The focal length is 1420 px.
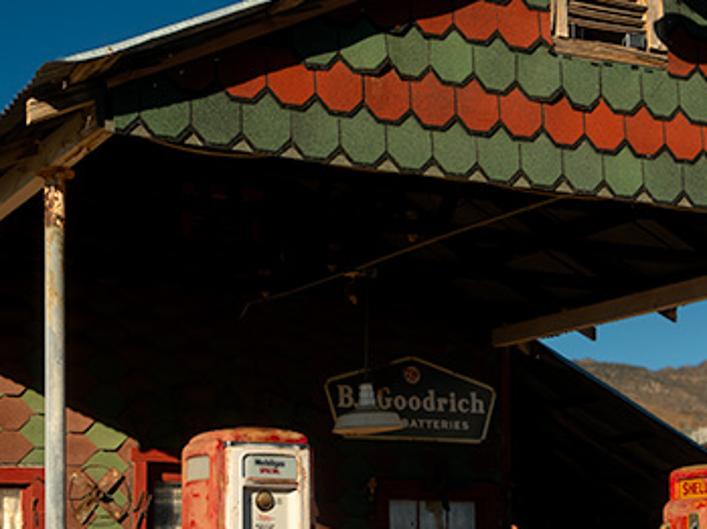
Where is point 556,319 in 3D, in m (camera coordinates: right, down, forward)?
(1.88, 0.51, 13.16)

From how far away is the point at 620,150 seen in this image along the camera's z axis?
29.2ft

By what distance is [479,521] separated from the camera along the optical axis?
44.1ft

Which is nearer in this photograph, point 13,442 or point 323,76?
point 323,76

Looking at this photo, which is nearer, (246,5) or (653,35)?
(246,5)

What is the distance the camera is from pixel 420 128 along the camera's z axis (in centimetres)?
819

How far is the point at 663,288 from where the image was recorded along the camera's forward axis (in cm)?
1202

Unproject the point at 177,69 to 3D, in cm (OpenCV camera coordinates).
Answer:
(-91, -100, 739)

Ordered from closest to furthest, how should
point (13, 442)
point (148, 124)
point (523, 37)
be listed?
point (148, 124), point (523, 37), point (13, 442)

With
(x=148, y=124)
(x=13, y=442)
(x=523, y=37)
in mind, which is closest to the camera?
(x=148, y=124)

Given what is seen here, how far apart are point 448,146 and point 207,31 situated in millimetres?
1667

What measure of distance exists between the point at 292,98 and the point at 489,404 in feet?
21.0

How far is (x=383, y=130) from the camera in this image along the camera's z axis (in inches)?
317

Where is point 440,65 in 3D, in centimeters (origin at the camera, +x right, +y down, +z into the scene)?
(51, -115, 837)

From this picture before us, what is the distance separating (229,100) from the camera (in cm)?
756

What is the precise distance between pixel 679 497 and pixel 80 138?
15.3 ft

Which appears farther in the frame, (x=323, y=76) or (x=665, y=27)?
(x=665, y=27)

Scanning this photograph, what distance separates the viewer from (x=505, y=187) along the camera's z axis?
8456 millimetres

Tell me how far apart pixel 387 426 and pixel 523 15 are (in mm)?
4088

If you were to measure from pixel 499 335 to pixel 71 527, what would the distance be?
461 centimetres

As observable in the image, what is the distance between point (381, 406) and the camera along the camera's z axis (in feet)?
42.0

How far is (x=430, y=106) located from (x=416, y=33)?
441mm

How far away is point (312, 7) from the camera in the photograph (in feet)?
25.6
